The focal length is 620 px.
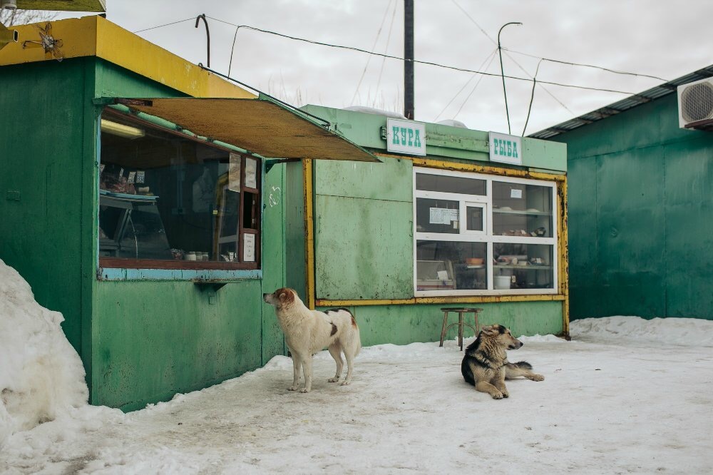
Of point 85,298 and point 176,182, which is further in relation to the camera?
point 176,182

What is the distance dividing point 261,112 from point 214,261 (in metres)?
2.31

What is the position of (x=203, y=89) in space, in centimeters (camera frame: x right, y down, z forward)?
(-162, -156, 654)

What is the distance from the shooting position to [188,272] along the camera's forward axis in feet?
20.6

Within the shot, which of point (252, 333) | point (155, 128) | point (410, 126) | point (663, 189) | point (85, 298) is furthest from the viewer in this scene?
point (663, 189)

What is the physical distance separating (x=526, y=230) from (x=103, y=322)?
8.67 metres

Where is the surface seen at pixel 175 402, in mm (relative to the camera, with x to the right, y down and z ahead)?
(-1716, 1560, 5848)

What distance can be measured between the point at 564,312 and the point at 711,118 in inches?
168

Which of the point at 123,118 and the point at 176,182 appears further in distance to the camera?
the point at 176,182

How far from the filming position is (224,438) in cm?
467

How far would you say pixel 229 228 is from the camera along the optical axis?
7188 millimetres

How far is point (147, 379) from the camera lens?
18.5 ft

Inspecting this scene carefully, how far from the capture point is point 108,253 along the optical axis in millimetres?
5309

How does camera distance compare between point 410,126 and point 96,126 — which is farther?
point 410,126

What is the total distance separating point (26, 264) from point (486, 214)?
25.8ft

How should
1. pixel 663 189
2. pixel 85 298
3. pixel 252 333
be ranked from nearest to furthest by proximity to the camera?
pixel 85 298
pixel 252 333
pixel 663 189

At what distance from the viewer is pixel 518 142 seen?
448 inches

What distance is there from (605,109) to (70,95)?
423 inches

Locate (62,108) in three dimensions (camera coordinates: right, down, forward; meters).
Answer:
(-2.48, -1.08, 5.21)

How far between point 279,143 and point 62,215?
90.3 inches

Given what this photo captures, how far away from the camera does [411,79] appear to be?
44.8 ft

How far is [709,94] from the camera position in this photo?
1077cm

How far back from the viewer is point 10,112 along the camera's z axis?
5.36 meters
